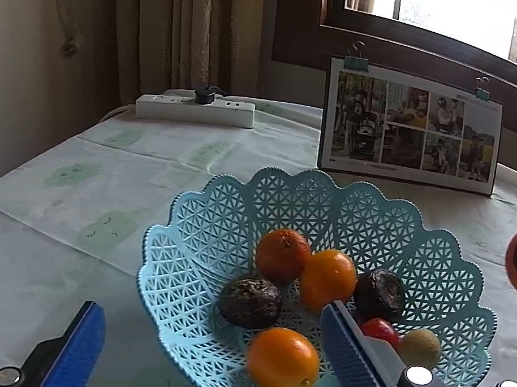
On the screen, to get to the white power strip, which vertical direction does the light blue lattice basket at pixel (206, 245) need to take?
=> Up
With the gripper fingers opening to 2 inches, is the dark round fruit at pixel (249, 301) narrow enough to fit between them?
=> Yes
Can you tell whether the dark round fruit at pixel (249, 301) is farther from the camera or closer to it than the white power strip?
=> Closer
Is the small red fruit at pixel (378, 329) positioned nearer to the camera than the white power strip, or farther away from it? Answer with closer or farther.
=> Closer
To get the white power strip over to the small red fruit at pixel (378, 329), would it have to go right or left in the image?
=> Right
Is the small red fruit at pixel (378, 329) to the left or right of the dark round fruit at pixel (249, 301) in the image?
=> Right
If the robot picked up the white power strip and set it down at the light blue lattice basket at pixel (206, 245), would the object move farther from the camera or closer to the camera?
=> Closer
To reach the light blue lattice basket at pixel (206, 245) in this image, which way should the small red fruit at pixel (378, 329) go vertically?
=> Up
